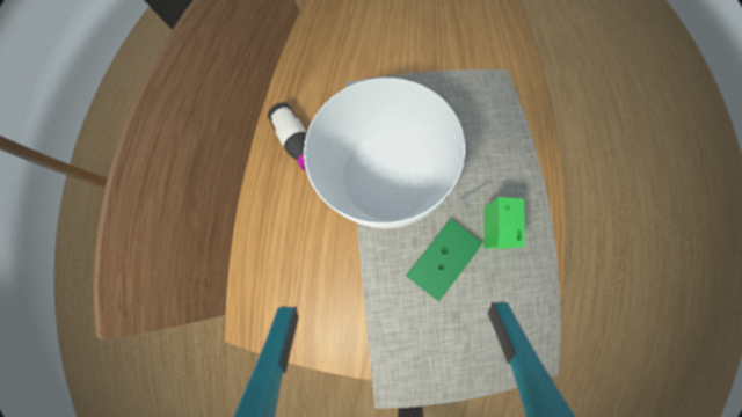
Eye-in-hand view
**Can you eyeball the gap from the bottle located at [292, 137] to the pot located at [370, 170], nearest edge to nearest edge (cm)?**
3.0 cm

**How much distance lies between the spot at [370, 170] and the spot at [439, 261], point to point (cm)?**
16.5 cm

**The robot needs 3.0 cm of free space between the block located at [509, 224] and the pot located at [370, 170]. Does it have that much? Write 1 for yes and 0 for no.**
1

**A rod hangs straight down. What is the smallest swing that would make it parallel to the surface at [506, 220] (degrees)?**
90 deg

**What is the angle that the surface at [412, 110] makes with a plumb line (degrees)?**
9 deg

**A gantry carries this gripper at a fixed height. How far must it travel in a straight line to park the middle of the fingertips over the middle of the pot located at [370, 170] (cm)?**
14.4 cm

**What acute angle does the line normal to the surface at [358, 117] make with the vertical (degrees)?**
79 deg

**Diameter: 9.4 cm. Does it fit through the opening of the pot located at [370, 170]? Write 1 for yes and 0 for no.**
1

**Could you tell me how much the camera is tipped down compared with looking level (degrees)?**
77 deg

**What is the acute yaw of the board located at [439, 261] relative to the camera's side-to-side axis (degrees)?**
51 deg

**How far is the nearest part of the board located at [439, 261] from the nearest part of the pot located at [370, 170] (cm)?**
3.6 cm

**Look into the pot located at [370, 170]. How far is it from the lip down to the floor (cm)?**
11.2 cm

